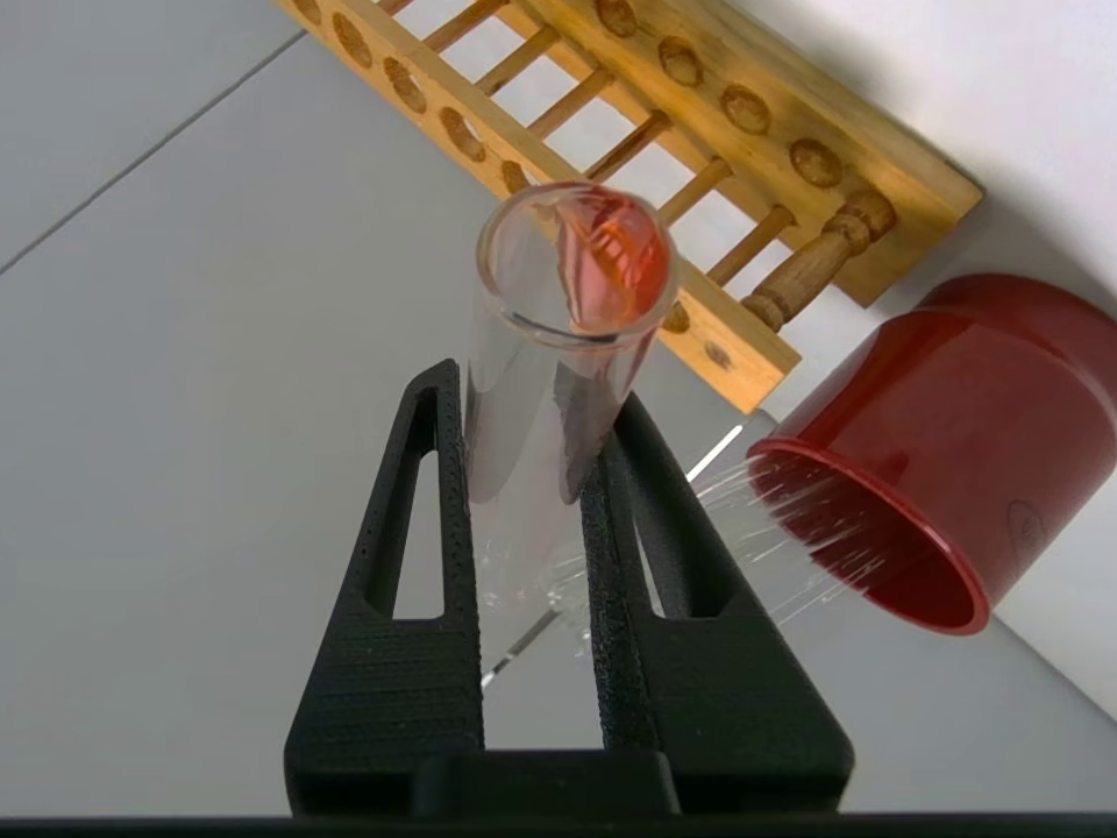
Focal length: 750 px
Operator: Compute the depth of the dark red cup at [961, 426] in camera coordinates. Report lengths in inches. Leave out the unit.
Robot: 8.2
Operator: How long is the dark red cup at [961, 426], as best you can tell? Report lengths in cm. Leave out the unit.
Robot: 11.2
